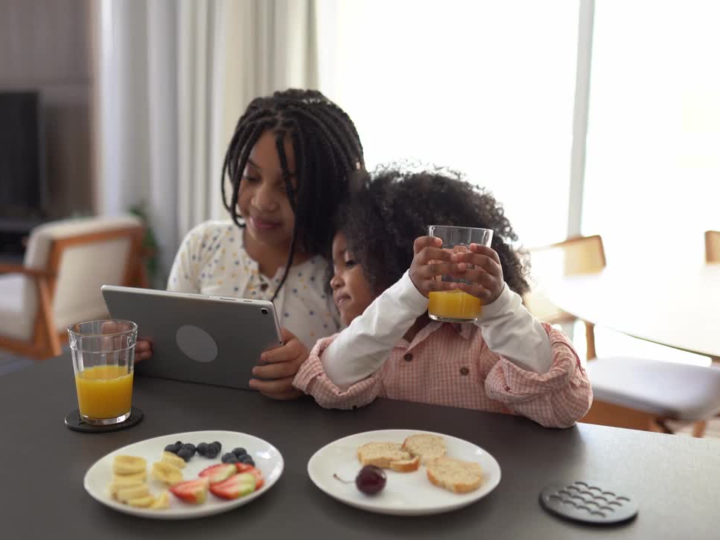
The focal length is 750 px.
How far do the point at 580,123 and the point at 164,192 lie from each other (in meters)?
2.12

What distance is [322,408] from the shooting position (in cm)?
112

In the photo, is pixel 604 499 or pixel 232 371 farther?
pixel 232 371

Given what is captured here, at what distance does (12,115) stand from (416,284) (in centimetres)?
400

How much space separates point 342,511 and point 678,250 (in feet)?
9.82

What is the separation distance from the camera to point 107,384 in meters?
1.03

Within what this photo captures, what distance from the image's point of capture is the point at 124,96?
13.0 ft

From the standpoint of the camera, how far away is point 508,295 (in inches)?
42.2

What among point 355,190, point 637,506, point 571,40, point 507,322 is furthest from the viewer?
point 571,40

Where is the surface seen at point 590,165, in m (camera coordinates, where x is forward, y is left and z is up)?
(3.48, -1.07, 0.48)

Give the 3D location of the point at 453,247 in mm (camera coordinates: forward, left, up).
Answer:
(1053, -131, 31)

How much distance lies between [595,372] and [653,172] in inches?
55.0

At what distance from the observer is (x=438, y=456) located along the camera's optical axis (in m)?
0.92

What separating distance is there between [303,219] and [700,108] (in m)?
2.34

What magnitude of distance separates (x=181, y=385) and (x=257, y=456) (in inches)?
13.1

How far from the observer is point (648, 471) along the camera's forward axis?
2.98 ft

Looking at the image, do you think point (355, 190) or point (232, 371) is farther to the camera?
point (355, 190)

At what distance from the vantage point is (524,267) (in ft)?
4.83

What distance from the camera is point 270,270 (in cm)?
180

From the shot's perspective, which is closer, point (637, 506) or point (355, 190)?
point (637, 506)

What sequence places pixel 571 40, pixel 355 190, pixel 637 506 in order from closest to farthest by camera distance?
1. pixel 637 506
2. pixel 355 190
3. pixel 571 40

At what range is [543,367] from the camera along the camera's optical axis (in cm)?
111

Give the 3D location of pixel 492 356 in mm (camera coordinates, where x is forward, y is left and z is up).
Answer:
(1286, -226, -148)
